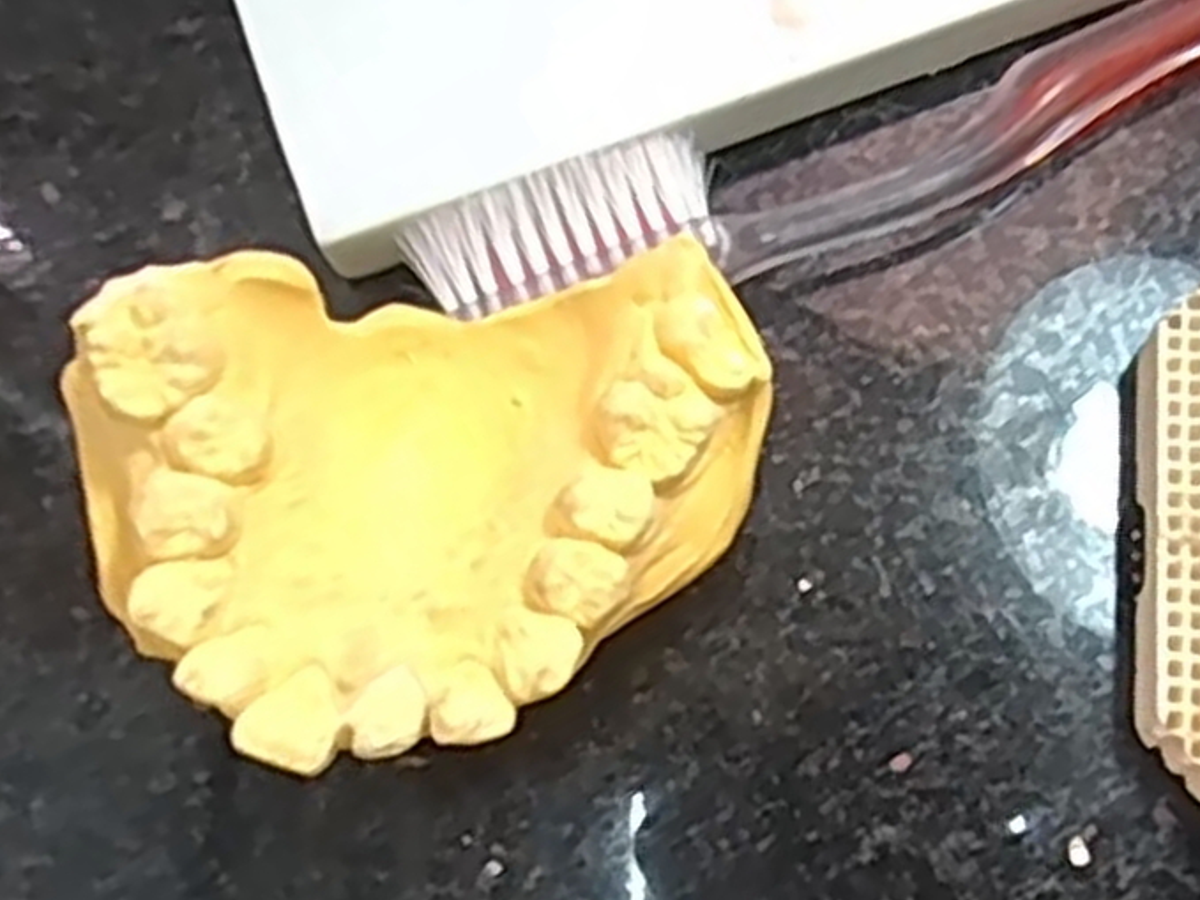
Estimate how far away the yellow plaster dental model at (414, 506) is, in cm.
14.3
